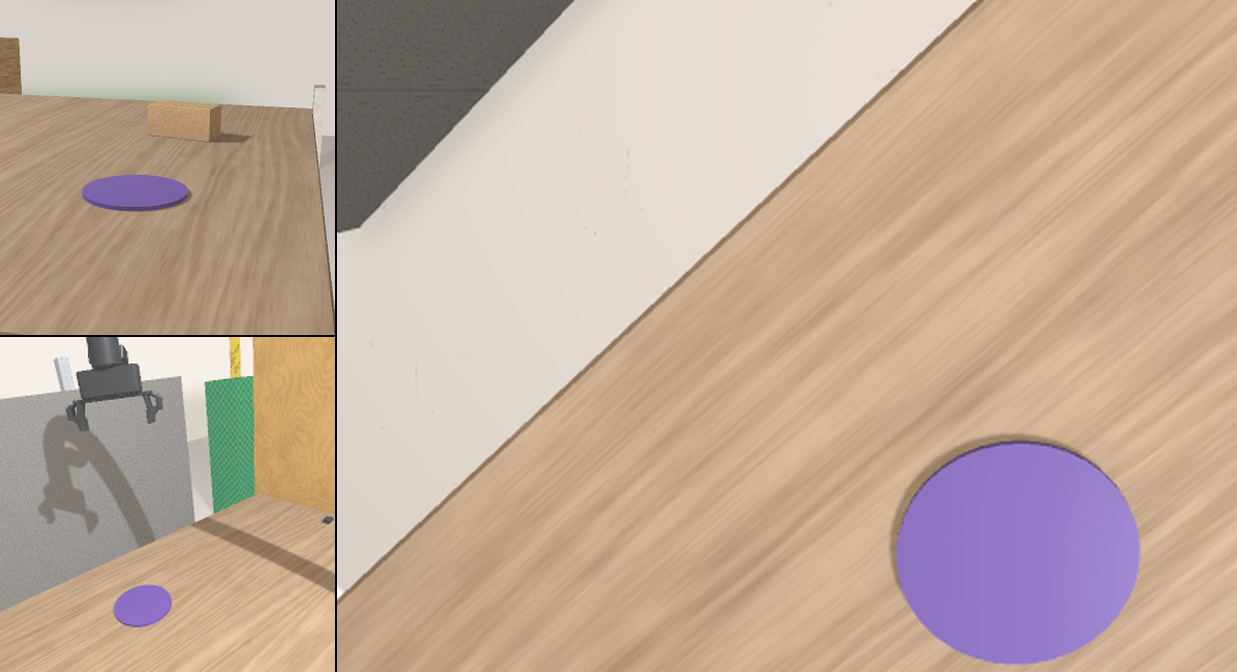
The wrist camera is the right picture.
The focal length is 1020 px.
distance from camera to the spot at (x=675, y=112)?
126.5 centimeters

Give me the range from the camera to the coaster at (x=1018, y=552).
40.0 centimeters

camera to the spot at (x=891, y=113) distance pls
37.3 centimeters

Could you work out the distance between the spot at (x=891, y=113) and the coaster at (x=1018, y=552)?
17.8 centimeters

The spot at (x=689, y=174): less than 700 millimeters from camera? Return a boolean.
False

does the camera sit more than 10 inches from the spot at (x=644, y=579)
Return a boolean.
True

